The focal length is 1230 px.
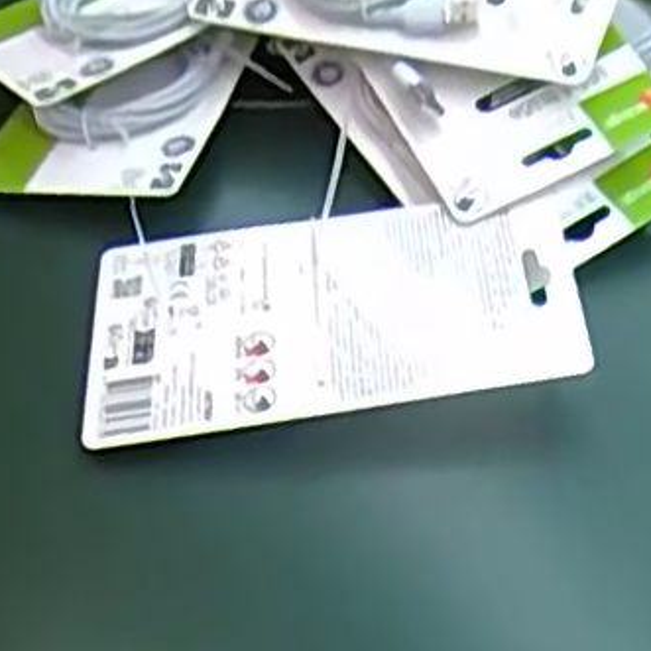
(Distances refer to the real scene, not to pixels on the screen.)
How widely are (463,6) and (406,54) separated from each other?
0.032 m

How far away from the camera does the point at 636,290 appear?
50.6 centimetres

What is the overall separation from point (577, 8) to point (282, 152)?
0.144m

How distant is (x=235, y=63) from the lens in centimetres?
56.2

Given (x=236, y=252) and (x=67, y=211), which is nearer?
(x=236, y=252)

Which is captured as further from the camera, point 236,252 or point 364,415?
point 236,252

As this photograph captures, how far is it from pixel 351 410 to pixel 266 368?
0.038 metres

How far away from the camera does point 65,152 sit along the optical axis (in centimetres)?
55.4

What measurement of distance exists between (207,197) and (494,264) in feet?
0.424

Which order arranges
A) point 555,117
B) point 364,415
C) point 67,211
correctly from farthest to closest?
point 67,211, point 555,117, point 364,415

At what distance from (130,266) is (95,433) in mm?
86

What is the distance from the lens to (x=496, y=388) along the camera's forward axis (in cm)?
43.2

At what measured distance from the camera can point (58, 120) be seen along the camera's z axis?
550 mm

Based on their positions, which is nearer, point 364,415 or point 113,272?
point 364,415

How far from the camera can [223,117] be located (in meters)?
0.551

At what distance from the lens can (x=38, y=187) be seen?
54.3 centimetres

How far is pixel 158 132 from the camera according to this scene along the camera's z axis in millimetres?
541

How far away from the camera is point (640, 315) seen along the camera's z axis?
0.512 meters

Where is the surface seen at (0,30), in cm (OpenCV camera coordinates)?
(-15.0, -13.7, 59.7)

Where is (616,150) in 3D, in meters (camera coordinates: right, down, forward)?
(0.113, -0.068, 0.474)

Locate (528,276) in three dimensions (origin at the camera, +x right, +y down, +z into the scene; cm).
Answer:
(7.5, -1.8, 45.3)

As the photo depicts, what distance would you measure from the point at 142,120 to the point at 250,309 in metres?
0.123

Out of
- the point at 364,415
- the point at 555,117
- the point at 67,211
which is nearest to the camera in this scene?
the point at 364,415
